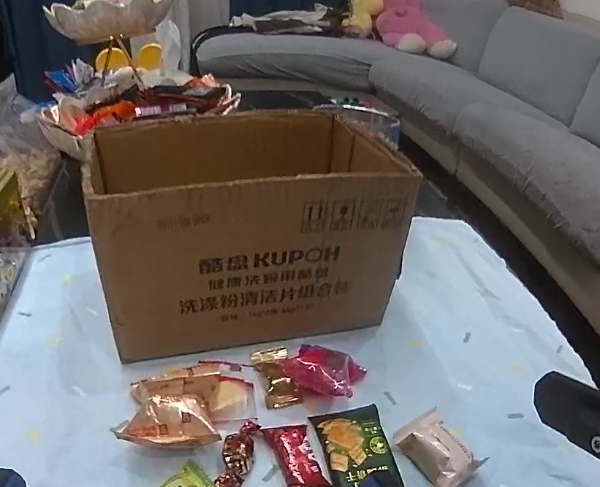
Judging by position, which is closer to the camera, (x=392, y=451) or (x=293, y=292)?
(x=392, y=451)

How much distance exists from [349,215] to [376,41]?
2.328 metres

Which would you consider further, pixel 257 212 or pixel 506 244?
pixel 506 244

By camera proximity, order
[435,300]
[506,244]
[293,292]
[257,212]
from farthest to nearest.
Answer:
[506,244] > [435,300] > [293,292] > [257,212]

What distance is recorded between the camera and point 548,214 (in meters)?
0.987

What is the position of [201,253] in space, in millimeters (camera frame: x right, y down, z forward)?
(-65, 6, 293)

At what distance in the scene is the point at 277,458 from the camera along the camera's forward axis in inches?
10.58

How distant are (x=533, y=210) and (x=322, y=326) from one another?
0.954 meters

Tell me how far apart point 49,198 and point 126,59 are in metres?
0.857

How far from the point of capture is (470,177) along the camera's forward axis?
1.377m

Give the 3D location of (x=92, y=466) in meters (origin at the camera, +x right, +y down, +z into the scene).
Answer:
(-0.134, 0.145, 0.246)

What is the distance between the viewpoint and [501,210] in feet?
4.053

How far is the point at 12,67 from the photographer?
208.1cm

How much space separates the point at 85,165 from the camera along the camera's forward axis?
286 millimetres

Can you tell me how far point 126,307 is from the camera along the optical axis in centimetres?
29.6

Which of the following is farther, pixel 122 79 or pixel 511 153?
pixel 511 153

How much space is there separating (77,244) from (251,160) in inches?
8.68

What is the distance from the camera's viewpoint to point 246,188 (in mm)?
277

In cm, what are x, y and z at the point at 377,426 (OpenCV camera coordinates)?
(5.9, 12.4, 29.7)

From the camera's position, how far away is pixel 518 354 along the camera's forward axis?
0.392 meters

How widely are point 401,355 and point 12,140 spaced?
1.804 ft

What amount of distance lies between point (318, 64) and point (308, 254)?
1.766 m

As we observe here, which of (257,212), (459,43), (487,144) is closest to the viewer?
(257,212)
